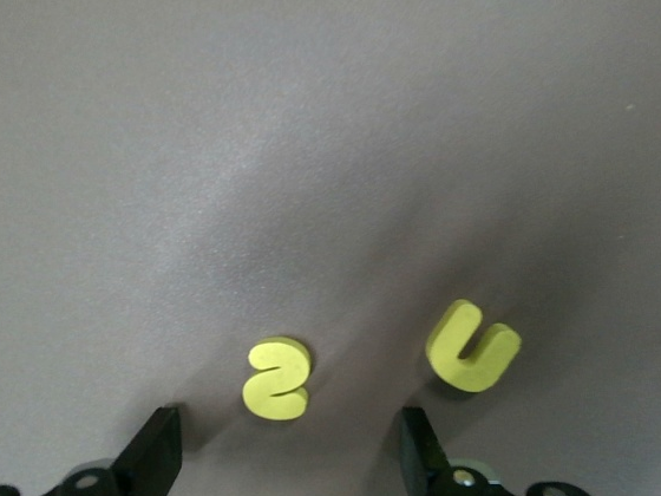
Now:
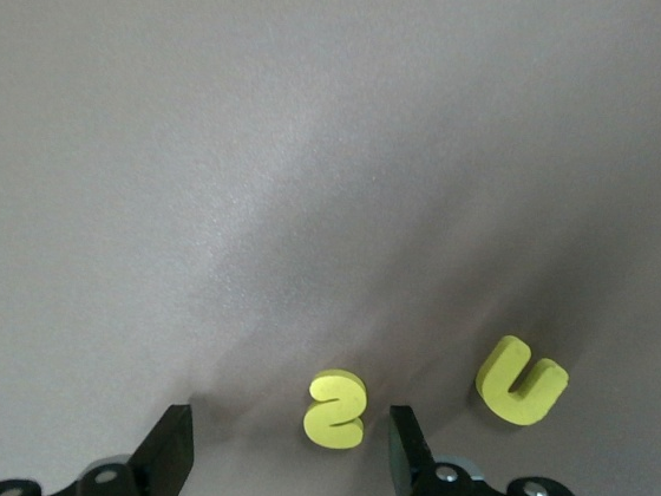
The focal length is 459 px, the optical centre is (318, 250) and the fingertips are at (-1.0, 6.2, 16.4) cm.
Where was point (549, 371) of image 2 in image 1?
[501, 335]
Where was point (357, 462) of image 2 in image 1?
[302, 434]
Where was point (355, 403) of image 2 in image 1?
[297, 371]
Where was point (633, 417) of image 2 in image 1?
[586, 382]
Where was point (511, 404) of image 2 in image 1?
[461, 370]
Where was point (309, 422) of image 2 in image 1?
[249, 392]
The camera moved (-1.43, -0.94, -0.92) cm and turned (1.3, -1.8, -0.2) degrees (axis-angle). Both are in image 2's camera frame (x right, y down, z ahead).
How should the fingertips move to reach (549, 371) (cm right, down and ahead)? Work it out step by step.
Same point in image 1: (501, 335)
Lens distortion: small
Corrected for the turn = (501, 335) rotated by (-1.3, 1.8, 0.2) degrees = (518, 348)
Parallax in x = 518 - 549 = -31 px
Pixels from centre = 518 - 318 = 200 px
Depth = (focal length * move right - pixels from centre * move ahead) / parallax = (459 * (-1.43) - 200 * (-0.92)) / (-31) = (-656.37 - (-184)) / (-31) = -472.37 / (-31) = 15.2 cm
Right of the camera = (x - centre x) * depth / focal length = (549 - 318) * 15.2 / 459 = 7.6 cm
Down from the camera = (y - centre y) * depth / focal length = (371 - 250) * 15.2 / 459 = 4.0 cm
Offset = (right, down, depth) - fingertips = (7.6, 4.0, 15.2) - (-1.0, 6.2, 16.4) = (8.6, -2.2, -1.2) cm
Between the fingers? no
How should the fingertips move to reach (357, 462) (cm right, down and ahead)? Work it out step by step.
Same point in image 1: (302, 434)
Lens distortion: small
Corrected for the turn = (302, 434) rotated by (-1.3, 1.8, 0.2) degrees = (316, 446)
Parallax in x = 316 - 357 = -41 px
Pixels from centre = 316 - 318 = -2 px
Depth = (focal length * move right - pixels from centre * move ahead) / parallax = (459 * (-1.43) - (-2) * (-0.92)) / (-41) = (-656.37 - 1.84) / (-41) = -658.21 / (-41) = 16.1 cm
Right of the camera = (x - centre x) * depth / focal length = (357 - 318) * 16.1 / 459 = 1.4 cm
Down from the camera = (y - centre y) * depth / focal length = (462 - 250) * 16.1 / 459 = 7.4 cm
Offset = (right, down, depth) - fingertips = (1.4, 7.4, 16.1) - (-1.0, 6.2, 16.4) = (2.4, 1.2, -0.3) cm
Between the fingers? maybe
